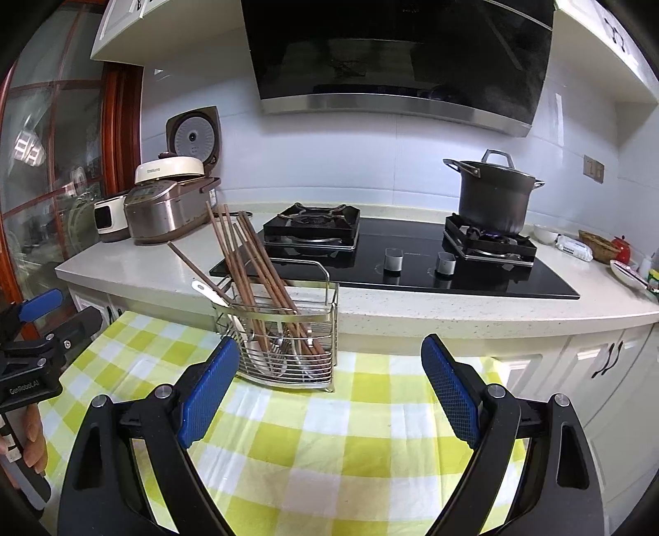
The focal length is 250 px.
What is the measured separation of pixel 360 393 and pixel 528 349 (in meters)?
0.347

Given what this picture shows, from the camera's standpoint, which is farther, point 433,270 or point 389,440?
point 433,270

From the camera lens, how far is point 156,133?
0.842 metres

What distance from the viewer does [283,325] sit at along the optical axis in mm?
288

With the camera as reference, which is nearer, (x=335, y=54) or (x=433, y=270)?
(x=433, y=270)

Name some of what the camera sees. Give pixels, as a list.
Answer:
- rack [284, 346]

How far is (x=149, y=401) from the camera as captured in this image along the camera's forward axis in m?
0.063

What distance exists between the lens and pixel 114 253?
0.605 metres

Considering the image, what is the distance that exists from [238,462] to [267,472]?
0.128ft

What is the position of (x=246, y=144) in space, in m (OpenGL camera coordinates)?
(-0.324, 0.485, -0.841)

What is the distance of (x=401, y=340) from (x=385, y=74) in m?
0.700

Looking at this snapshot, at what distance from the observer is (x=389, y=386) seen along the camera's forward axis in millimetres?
349

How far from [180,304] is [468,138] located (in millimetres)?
984

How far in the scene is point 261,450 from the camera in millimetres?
250

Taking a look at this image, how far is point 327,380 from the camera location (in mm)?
327

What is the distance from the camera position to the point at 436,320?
34.3 cm

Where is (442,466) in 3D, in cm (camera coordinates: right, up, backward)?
(13.6, -23.6, -22.0)

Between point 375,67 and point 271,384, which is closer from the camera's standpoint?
point 271,384
